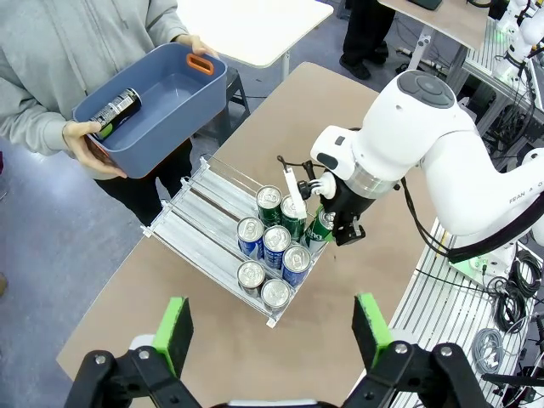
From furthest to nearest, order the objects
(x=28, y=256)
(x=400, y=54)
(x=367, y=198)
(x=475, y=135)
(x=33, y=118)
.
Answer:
(x=400, y=54), (x=28, y=256), (x=33, y=118), (x=367, y=198), (x=475, y=135)

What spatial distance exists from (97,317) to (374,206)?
2.415ft

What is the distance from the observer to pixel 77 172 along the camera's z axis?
1817mm

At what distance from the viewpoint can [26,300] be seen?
1402 millimetres

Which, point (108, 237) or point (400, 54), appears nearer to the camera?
point (108, 237)

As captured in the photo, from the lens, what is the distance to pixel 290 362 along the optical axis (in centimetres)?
58.8

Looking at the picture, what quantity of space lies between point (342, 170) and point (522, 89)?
1.635 m

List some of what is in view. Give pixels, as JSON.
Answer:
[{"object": "blue bin", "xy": [171, 105]}]

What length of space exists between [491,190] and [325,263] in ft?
1.425

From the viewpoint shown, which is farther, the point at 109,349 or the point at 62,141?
the point at 109,349

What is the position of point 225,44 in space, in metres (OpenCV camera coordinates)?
(-0.179, -0.609, 1.035)

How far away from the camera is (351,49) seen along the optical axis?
2072mm

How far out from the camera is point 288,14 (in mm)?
1142

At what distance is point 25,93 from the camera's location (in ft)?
1.466

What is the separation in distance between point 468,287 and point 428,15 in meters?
1.363

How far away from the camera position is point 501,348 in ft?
2.182

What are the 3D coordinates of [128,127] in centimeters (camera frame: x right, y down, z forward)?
(-31.3, -17.2, 59.9)

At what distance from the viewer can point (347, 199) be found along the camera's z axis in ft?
1.423
